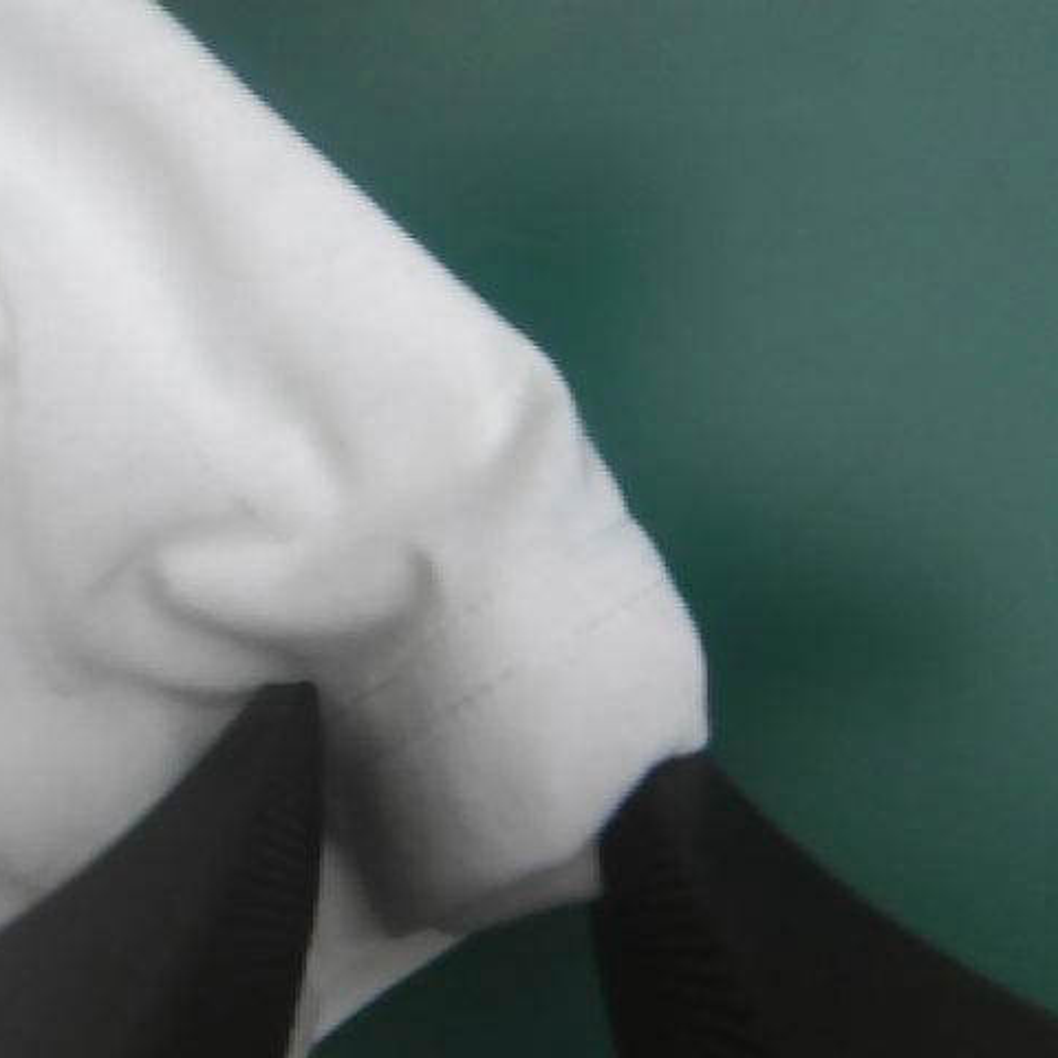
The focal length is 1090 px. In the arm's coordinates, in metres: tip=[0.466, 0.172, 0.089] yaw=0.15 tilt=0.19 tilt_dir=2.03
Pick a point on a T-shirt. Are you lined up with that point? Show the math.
T-shirt: pixel (73, 441)
Going straight down, the gripper lands at: (455, 764)
Gap right in the image ≈ -0.041 m
Gap up in the image ≈ 0.036 m
Image right, in the arm's axes = (cos(yaw), sin(yaw)) = (cos(0.15), sin(0.15)) = (0.989, 0.149)
Image up, in the arm's axes = (-sin(yaw), cos(yaw)) = (-0.149, 0.989)
Move = gap right × image right + gap up × image up = -0.041 × (0.989, 0.149) + 0.036 × (-0.149, 0.989) = (-0.046, 0.029) m
New position = tip + move = (0.466, 0.172) + (-0.046, 0.029) = (0.420, 0.201) m
Distance to move = √((-0.046)² + 0.029²) = 0.054 m
Lined up (within 0.02 m)? 0.054 ≥ 0.02, so no
